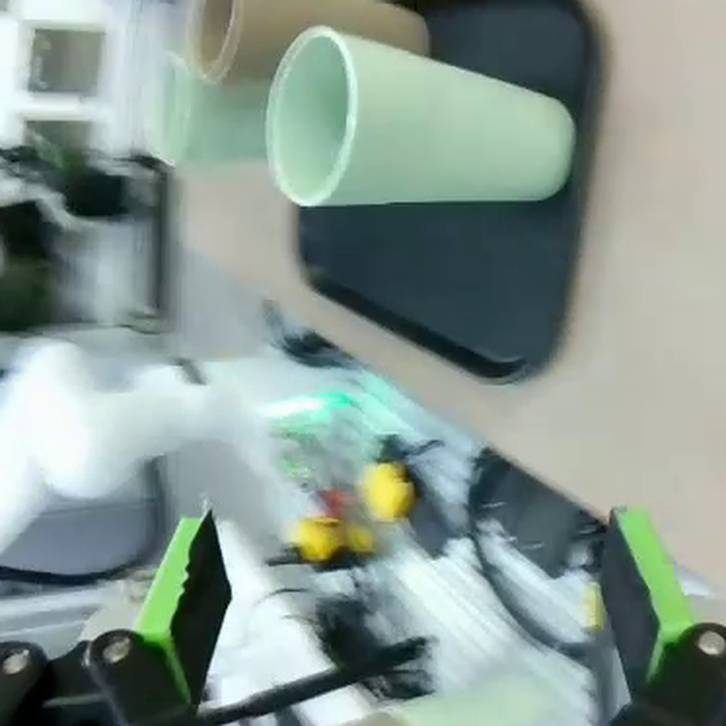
- How wide is the cups, so I know how far to open the claw? A rough figure will do.
- 7 centimetres
